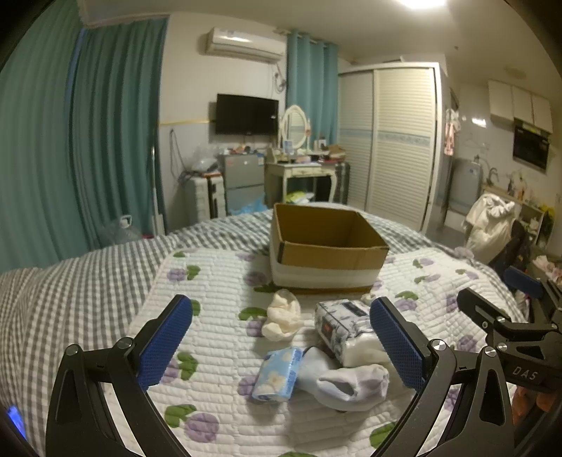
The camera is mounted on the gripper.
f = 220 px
(1) For a 10 centimetres opening, is the cream sock ball narrow enough?
Solution: Yes.
(2) Please tell me the depth of the open cardboard box as seen from the camera. Report lengths in centimetres. Reply in plain English.
Solution: Depth: 35.5 centimetres.
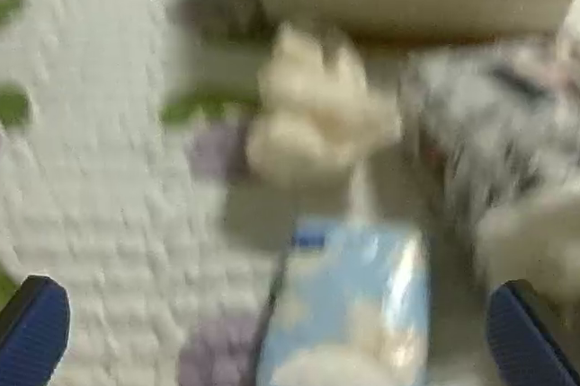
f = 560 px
(3) For a 5 centimetres opening, is the white plush toy narrow enough?
Solution: No.
(4) Please tell me the depth of the white plush toy as seen from the camera. Report lengths in centimetres. Reply in plain English.
Solution: Depth: 22.6 centimetres.
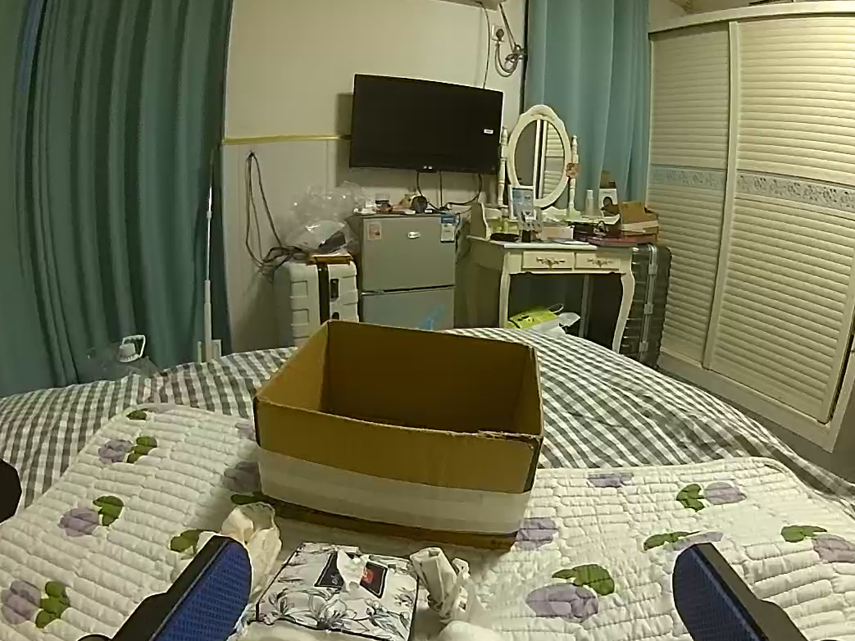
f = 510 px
(5) Please tell me the depth of the floral tissue pack as seen from the camera. Report lengths in centimetres. Reply in plain English.
Solution: Depth: 22.3 centimetres.
